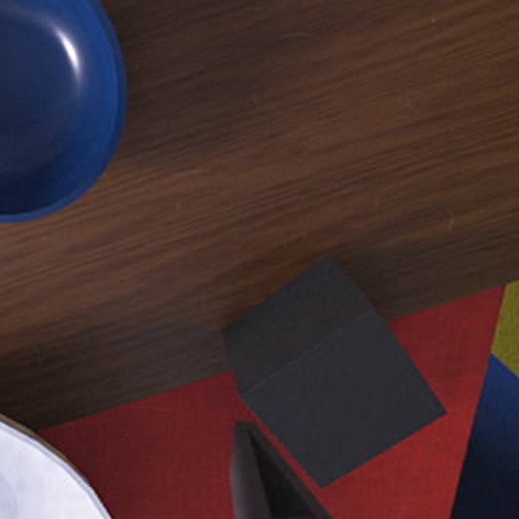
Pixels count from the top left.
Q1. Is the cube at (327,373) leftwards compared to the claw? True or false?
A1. false

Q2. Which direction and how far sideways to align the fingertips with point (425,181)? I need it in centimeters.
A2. 11.9 centimeters right

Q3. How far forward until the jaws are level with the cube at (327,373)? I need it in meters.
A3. 0.104 meters

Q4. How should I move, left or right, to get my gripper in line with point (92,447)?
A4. left

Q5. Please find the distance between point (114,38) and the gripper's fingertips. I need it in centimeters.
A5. 14.7 centimeters

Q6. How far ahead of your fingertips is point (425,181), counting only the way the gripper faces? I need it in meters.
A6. 0.164 meters

